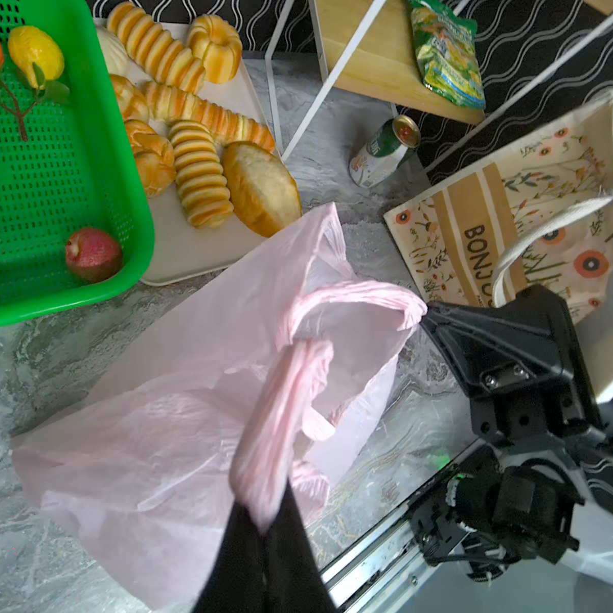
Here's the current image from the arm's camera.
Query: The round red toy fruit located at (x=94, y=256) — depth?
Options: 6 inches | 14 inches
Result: 14 inches
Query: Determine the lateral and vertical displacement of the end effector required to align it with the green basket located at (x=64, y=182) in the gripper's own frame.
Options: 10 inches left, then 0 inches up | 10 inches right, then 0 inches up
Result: 10 inches left, then 0 inches up
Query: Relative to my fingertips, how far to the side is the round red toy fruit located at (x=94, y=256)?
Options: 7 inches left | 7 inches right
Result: 7 inches left
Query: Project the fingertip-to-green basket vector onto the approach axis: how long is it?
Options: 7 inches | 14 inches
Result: 14 inches
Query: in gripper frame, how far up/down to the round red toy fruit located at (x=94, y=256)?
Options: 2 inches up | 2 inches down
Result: 2 inches down
